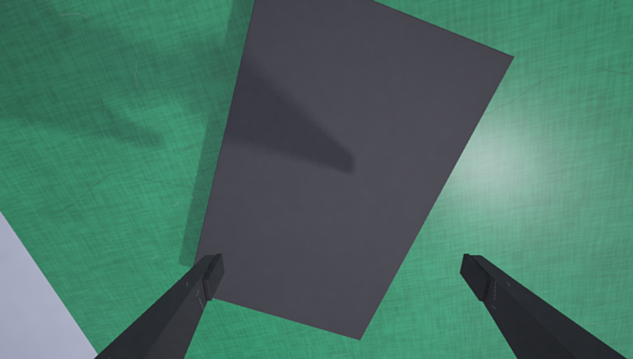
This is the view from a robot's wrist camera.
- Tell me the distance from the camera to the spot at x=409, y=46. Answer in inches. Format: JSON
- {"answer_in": 6}
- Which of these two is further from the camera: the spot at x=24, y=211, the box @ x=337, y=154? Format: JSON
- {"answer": "spot at x=24, y=211"}
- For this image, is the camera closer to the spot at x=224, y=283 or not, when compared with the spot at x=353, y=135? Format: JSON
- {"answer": false}
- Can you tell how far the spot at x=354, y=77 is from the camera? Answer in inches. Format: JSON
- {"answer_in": 7}
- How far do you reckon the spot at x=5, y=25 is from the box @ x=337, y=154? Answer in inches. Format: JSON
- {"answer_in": 9}
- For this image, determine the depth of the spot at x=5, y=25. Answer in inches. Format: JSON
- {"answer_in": 7}
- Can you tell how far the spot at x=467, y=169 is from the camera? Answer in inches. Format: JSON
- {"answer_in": 8}
